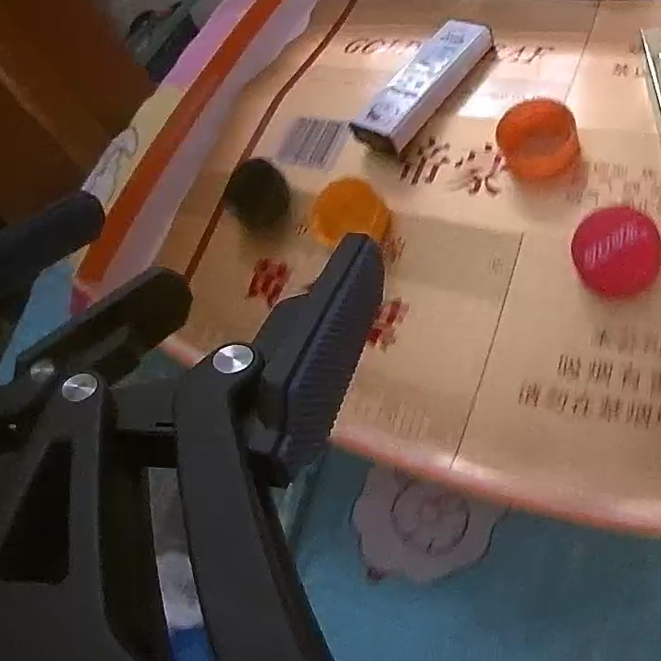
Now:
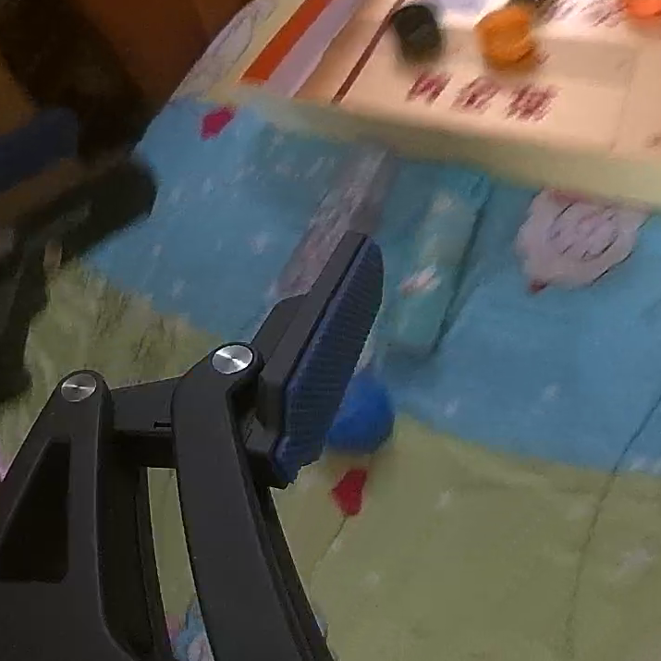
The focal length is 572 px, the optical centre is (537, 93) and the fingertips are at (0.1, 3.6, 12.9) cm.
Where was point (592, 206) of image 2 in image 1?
[437, 489]
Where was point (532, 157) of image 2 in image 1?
[363, 418]
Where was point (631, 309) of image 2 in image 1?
[488, 624]
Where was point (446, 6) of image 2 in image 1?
[296, 157]
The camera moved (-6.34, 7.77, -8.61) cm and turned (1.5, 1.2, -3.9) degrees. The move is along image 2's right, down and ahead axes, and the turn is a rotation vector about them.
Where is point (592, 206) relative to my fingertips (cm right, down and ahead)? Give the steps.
Same point in image 1: (437, 489)
Lens distortion: too large to triangulate
Estimated depth ~ 22.6 cm
Right of the camera = (x - centre x) * depth / focal length = (592 - 537) * 22.6 / 572 = 2.2 cm
Down from the camera = (y - centre y) * depth / focal length = (206 - 93) * 22.6 / 572 = 4.5 cm
Offset = (right, down, depth) - fingertips = (2.2, 4.5, 22.6) - (0.1, 3.6, 12.9) = (2.1, 0.9, 9.7) cm
Between the fingers? no
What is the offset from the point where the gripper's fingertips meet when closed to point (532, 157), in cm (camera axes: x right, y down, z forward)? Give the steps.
Same point in image 1: (363, 418)
Lens distortion: too large to triangulate
Estimated depth ~ 22.3 cm
Right of the camera = (x - centre x) * depth / focal length = (532 - 537) * 22.3 / 572 = -0.2 cm
Down from the camera = (y - centre y) * depth / focal length = (157 - 93) * 22.3 / 572 = 2.5 cm
Offset = (right, down, depth) - fingertips = (-0.2, 2.5, 22.3) - (0.1, 3.6, 12.9) = (-0.3, -1.1, 9.4) cm
Between the fingers? no
